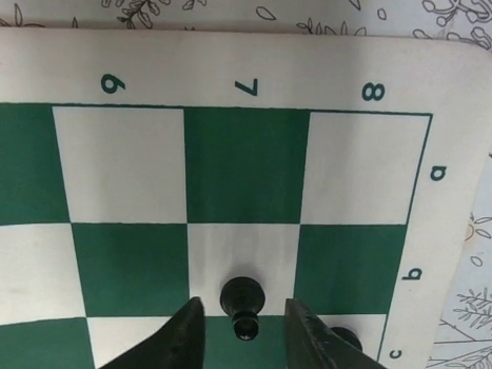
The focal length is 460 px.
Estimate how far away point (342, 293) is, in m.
0.165
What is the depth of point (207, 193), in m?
0.144
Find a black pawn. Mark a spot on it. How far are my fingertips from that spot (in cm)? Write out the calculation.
Where the fingertips would meet: at (245, 308), depth ≈ 14.9 cm
Black pawn: at (241, 298), depth ≈ 15.7 cm
Ahead = object depth - fingertip depth = 15.7 - 14.9 = 0.8 cm
Right of the fingertips ≈ -0.1 cm
Down from the fingertips ≈ -0.2 cm
Total distance = √(ahead² + right² + down²) = √(0.8² + (-0.1)² + (-0.2)²) = 0.8 cm
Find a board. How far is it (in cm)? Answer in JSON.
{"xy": [55, 173], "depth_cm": 13.6}
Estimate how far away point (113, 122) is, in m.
0.131
